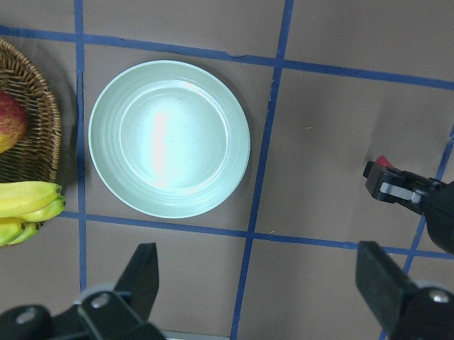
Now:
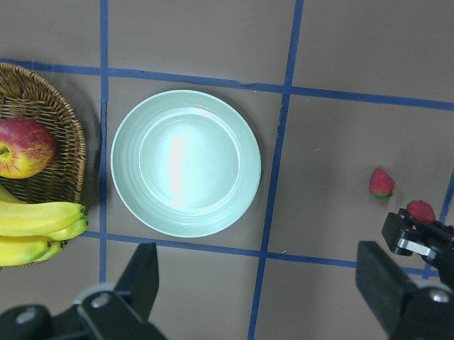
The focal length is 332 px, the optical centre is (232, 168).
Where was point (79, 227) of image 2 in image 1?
[55, 208]
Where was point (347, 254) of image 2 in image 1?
[335, 235]
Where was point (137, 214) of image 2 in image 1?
[118, 194]
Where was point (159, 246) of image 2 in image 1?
[142, 228]
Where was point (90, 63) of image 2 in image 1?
[63, 28]
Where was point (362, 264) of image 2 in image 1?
on the gripper
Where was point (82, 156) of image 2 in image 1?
[57, 132]
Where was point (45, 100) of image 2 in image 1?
[13, 69]
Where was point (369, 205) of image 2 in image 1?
[359, 185]
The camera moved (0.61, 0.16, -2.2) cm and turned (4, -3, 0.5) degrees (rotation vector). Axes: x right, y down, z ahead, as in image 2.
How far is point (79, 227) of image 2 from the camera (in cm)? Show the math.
Match in image 1: (55, 208)
Lens distortion: small
Without the rotation = (55, 208) rotated by (-4, 3, -0.5) degrees = (75, 232)
Disparity in y = 232 - 227 = 5 px, too small to triangulate
Estimated depth ≈ 41.6 cm
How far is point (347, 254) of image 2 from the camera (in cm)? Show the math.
Match in image 1: (335, 235)
Lens distortion: small
Without the rotation = (335, 235) rotated by (-4, 3, -0.5) degrees = (357, 260)
Disparity in x = 357 - 347 = 10 px
Pixels from centre = 357 - 232 = 125 px
Depth = (focal length * move right - pixels from centre * move ahead) / disparity = (332 * 0.61 - 125 * (-2.2)) / 10 = (202.52 - (-275)) / 10 = 477.52 / 10 = 47.8 cm
